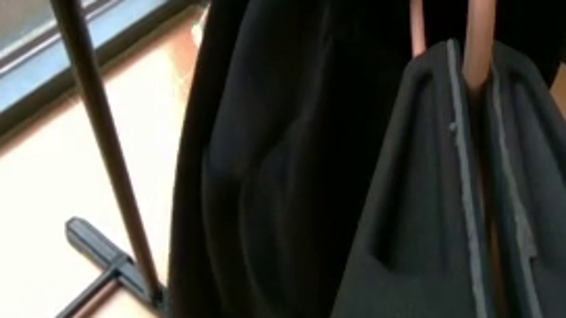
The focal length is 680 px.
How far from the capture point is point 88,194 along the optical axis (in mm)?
1330

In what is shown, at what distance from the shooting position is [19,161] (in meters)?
1.368

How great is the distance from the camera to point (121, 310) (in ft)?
4.008

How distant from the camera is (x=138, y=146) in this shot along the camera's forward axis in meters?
1.393

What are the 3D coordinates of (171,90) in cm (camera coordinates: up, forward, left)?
(14.7, 146.5, 22.5)

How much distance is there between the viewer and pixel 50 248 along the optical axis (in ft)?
4.173

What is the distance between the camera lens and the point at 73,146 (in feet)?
4.546

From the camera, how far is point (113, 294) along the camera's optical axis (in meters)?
1.236

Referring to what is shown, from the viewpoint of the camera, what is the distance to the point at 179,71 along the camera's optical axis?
1.490 m

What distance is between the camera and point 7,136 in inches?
54.99
